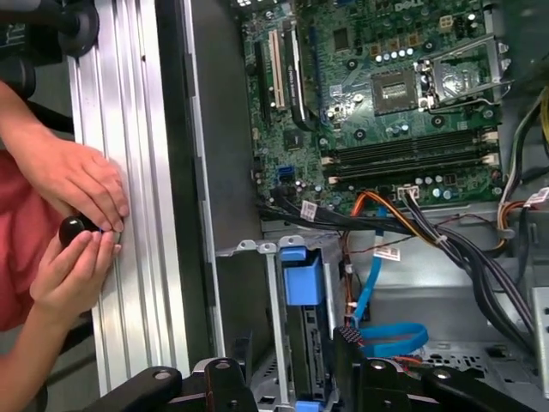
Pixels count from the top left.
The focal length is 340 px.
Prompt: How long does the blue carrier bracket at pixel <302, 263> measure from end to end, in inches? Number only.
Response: 1.6

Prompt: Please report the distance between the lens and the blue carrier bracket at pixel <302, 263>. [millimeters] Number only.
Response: 239

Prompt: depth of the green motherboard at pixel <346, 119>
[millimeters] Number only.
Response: 362

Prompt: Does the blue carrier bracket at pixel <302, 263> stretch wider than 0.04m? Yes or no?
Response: No.

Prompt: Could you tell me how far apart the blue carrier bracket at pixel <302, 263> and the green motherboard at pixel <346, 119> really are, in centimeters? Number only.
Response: 19.1

